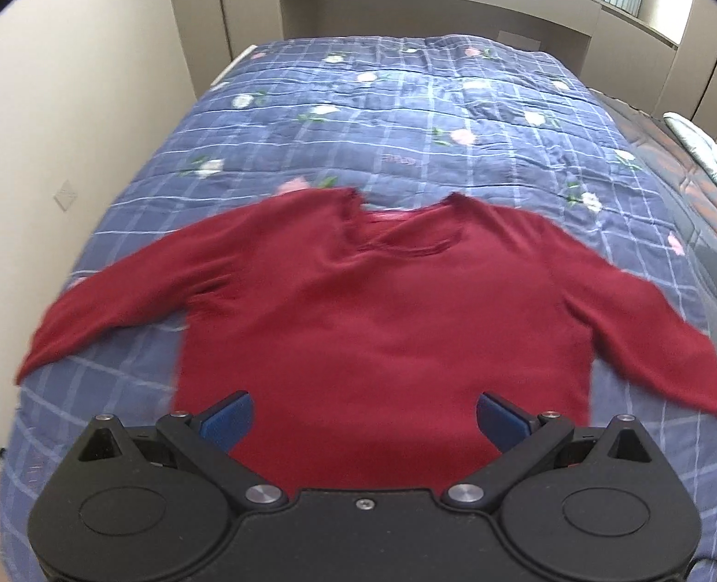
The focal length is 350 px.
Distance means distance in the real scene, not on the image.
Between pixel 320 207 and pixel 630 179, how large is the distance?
54.5cm

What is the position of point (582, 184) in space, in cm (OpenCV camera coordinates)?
(35.2, -17.4, 44.5)

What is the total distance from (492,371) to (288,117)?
525mm

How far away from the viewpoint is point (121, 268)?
0.36m

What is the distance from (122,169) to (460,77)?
4.307ft

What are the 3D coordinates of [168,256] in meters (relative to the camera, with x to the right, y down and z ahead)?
(-0.223, -0.043, 0.362)

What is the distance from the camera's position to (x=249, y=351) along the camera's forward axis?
30.8 centimetres

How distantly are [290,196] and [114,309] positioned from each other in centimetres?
25.1

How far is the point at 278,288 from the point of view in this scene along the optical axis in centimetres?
34.5

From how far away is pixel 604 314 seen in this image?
1.000 ft

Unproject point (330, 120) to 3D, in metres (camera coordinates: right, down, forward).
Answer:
(-0.049, -0.295, 0.544)

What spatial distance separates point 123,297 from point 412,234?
0.34m

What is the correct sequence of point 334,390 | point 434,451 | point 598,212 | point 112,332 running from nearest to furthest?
point 434,451, point 334,390, point 112,332, point 598,212

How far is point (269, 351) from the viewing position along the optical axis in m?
0.31

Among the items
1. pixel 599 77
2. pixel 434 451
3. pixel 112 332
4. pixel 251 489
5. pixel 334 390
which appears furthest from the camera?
pixel 599 77

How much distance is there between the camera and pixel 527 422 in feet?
0.31

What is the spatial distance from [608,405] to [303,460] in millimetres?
295

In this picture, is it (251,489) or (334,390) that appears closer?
(251,489)

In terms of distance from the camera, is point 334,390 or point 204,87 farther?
point 204,87

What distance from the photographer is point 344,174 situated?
17.98 inches

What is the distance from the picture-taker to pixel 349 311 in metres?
0.34

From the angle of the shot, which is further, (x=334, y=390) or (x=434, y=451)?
(x=334, y=390)

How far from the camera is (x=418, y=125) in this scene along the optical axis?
538mm
